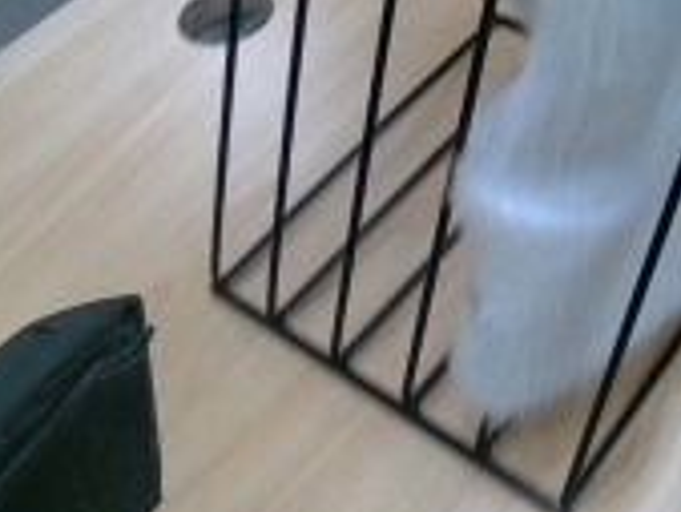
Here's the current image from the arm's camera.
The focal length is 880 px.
(1) Find the distance between the point at (x=517, y=421) and the camera. In inches, please. Reply in plain English.
Solution: As far as I can tell, the point at (x=517, y=421) is 11.2 in from the camera.
(2) Out of the point at (x=139, y=280) and the point at (x=243, y=42), which one is the farther away? Reply in plain English.
Solution: Of the point at (x=139, y=280) and the point at (x=243, y=42), the more remote from the camera is the point at (x=243, y=42).
(3) which is deeper the point at (x=199, y=175) or the point at (x=26, y=66)
Reply in plain English.
Solution: Comparing the point at (x=199, y=175) with the point at (x=26, y=66), the object at greater depth is the point at (x=26, y=66).
(4) Along the viewing direction, how far away is the point at (x=90, y=151)? In inches, please. Reply in plain English.
Solution: The point at (x=90, y=151) appears at a camera distance of 16.0 in.
(5) Is the point at (x=151, y=179) in excess of 40 in from the lens? (Y/N)
Solution: N
